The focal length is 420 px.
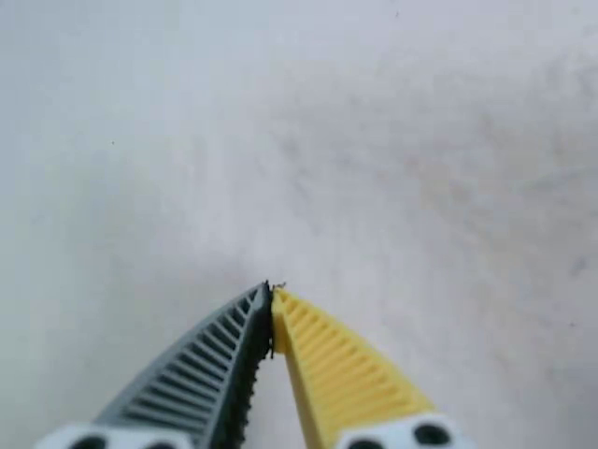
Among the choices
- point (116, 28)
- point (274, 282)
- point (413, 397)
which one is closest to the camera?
point (413, 397)

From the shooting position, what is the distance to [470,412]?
0.462 feet

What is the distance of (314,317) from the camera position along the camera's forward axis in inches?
4.57

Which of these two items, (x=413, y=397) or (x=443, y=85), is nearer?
(x=413, y=397)

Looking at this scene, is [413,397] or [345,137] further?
[345,137]

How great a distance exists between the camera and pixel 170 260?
0.609ft

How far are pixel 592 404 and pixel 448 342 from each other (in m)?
0.046

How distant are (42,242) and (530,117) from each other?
22.6 centimetres

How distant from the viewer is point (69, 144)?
225 mm

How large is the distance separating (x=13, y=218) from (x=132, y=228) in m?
0.071

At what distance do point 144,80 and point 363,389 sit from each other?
0.203 m

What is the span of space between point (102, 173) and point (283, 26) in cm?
11.8

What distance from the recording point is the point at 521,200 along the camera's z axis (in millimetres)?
159

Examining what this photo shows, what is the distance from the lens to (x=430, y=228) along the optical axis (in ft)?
0.538

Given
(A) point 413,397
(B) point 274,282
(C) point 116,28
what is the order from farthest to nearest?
(C) point 116,28, (B) point 274,282, (A) point 413,397

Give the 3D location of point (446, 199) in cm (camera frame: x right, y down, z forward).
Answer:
(5.7, -1.1, 16.6)

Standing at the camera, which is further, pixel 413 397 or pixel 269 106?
pixel 269 106

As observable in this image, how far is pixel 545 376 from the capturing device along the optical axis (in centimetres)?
13.9

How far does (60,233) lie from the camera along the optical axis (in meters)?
0.205

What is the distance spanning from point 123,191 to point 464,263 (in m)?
0.157

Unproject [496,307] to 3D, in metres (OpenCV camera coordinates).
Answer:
(0.069, 0.028, 0.149)

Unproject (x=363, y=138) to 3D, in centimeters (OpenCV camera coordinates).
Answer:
(2.7, -3.8, 18.4)

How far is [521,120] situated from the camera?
170 mm
